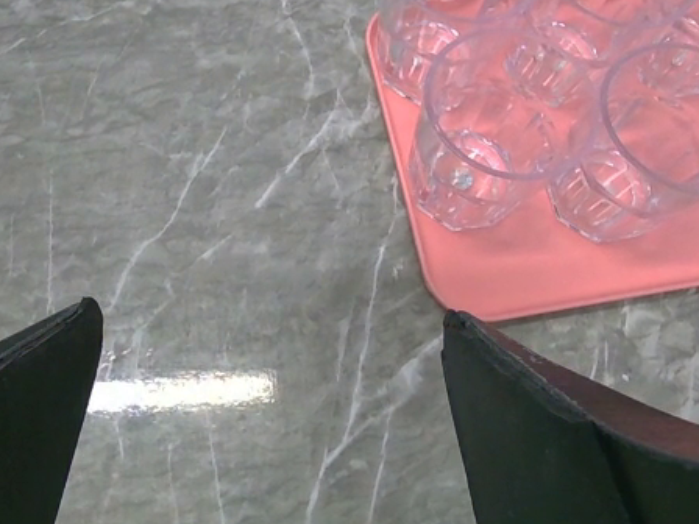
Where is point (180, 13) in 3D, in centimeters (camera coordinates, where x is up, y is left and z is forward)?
(16.9, 11.5, 40.2)

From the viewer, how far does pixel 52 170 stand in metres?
0.357

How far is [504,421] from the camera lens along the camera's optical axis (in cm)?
10.9

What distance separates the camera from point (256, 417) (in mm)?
326

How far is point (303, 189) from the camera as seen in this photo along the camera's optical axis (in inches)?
14.57

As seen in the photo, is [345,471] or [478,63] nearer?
[345,471]

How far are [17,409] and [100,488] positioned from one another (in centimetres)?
23.3

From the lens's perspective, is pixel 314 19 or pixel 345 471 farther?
pixel 314 19

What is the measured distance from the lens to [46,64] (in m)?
0.379

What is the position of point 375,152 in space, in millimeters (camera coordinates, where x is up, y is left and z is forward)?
(69, -15, 383)

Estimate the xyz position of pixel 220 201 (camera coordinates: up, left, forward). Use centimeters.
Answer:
(3.6, 7.8, 36.2)

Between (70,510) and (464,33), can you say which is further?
(464,33)

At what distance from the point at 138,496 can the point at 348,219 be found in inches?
7.55

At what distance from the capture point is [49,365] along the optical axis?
115mm

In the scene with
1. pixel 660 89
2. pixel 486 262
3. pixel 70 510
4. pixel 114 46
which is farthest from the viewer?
pixel 660 89

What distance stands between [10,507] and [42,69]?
1.162 ft

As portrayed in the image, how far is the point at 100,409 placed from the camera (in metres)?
0.317

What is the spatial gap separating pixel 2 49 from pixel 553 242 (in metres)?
0.372

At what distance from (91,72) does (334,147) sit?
16.7cm

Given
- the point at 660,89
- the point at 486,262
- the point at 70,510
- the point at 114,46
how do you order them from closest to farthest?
the point at 70,510 → the point at 486,262 → the point at 114,46 → the point at 660,89

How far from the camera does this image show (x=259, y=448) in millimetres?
321

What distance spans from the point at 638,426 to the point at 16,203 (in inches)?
14.18

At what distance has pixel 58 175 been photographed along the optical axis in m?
0.356
